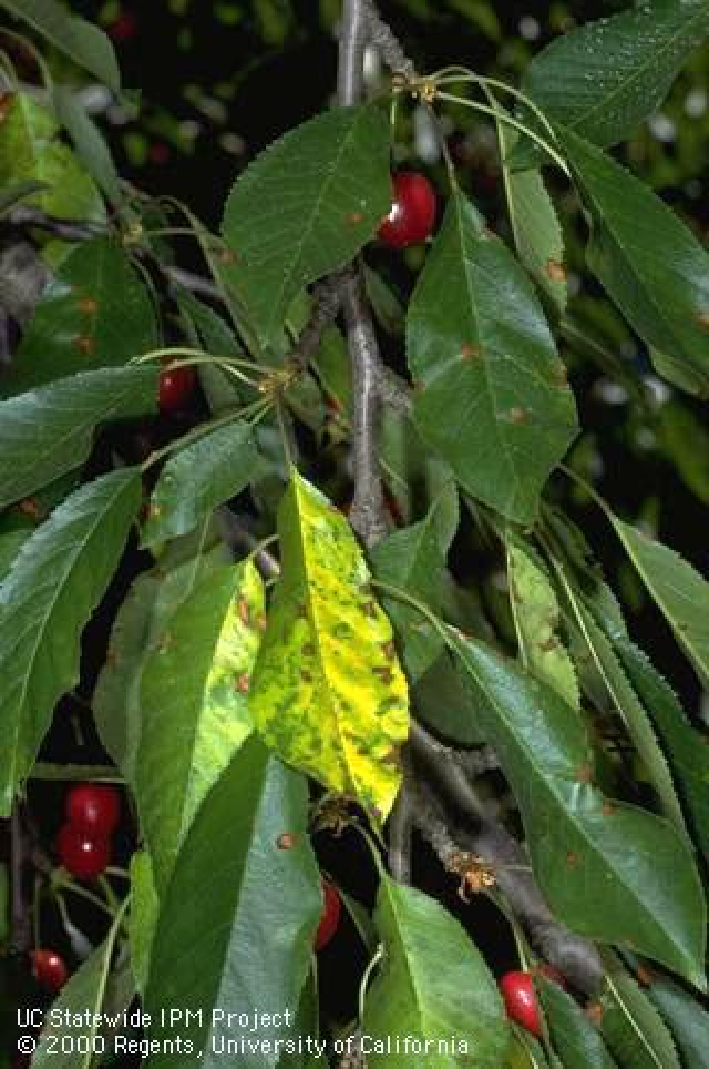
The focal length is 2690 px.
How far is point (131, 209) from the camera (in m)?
0.879
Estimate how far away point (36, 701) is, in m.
0.621
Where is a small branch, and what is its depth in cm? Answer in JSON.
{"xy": [499, 866], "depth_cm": 75.3}
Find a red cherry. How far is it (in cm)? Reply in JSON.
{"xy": [410, 211], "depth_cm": 79.0}
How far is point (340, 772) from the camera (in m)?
0.598
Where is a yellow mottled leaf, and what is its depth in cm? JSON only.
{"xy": [331, 659], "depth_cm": 59.8}
